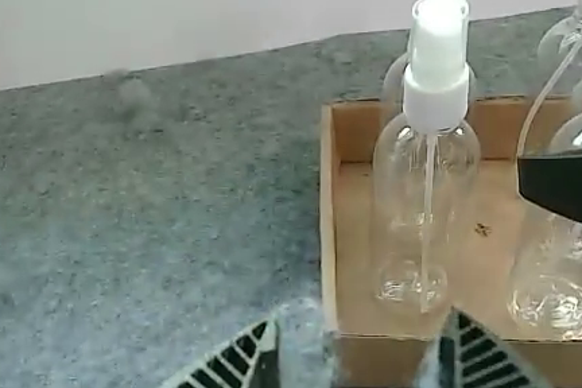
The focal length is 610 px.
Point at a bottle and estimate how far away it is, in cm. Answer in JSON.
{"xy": [427, 150], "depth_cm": 22.2}
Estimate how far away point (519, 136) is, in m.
0.340
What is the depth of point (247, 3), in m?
0.421
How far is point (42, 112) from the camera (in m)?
0.408
